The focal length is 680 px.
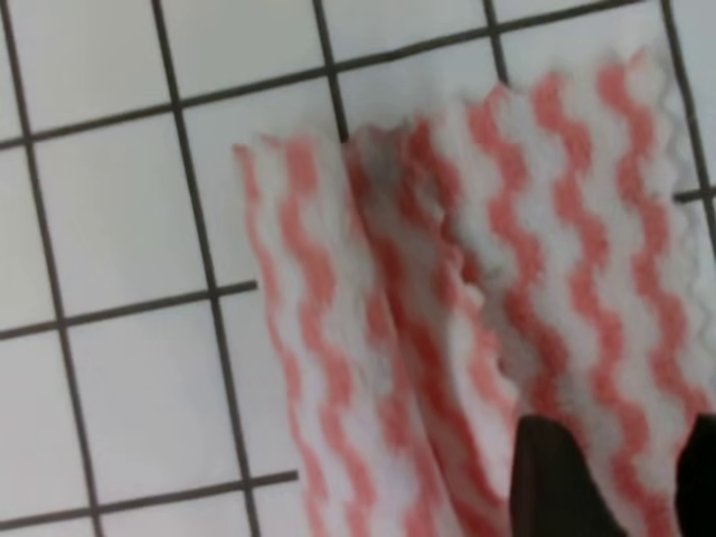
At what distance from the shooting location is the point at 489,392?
16.9 cm

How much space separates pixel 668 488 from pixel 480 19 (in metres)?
0.123

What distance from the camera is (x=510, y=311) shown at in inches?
6.71

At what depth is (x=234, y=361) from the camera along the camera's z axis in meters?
0.178

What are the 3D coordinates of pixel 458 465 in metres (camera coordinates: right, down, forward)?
(0.028, 0.045, 0.172)

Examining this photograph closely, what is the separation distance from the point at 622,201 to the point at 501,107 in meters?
0.037

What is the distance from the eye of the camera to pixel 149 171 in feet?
0.580

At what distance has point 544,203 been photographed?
6.62 inches

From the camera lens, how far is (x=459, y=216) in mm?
170

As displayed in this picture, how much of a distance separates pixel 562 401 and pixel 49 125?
14.9cm

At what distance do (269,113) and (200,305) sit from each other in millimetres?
53

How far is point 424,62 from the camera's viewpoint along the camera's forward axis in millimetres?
168

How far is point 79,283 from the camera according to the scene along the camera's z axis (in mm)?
181

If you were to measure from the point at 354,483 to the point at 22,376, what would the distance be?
0.093 meters

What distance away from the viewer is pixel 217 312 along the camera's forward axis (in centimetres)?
17.9

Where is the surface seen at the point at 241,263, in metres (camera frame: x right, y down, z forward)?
(-0.027, -0.006, 0.175)

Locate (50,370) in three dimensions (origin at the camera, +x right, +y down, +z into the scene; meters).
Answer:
(-0.079, 0.022, 0.183)

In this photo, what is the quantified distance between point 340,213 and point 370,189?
0.039 ft
